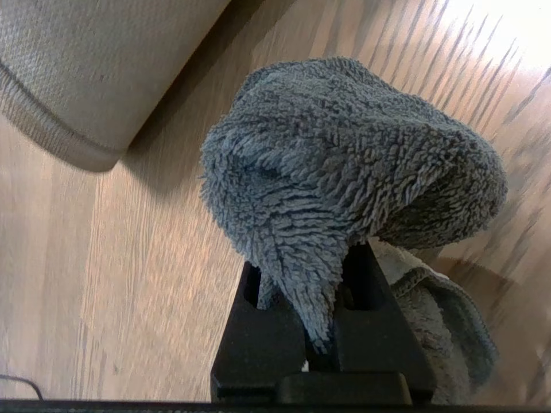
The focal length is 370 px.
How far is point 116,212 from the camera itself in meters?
0.45

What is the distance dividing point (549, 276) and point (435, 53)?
132mm

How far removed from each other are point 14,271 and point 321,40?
2.488 feet

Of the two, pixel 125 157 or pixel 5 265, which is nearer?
pixel 125 157

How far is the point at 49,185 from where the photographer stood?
0.56 meters

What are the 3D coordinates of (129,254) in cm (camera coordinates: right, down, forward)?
(-17.6, 5.9, 44.3)

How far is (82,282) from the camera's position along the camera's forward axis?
0.53 meters

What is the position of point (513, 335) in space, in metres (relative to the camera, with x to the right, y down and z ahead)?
(0.130, 0.071, 0.202)

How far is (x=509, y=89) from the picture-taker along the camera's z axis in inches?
7.38

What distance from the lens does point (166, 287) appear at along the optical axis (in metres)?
0.40

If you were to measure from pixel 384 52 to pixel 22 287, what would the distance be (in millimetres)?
772

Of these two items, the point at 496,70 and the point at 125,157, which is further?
the point at 125,157

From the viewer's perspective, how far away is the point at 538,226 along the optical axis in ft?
0.61

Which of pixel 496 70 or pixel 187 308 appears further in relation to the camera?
pixel 187 308

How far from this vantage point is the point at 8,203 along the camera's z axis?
27.35 inches

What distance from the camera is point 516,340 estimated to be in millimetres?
201

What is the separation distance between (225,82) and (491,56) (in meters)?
0.20

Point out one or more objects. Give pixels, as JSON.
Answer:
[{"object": "cloth", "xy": [340, 166]}]
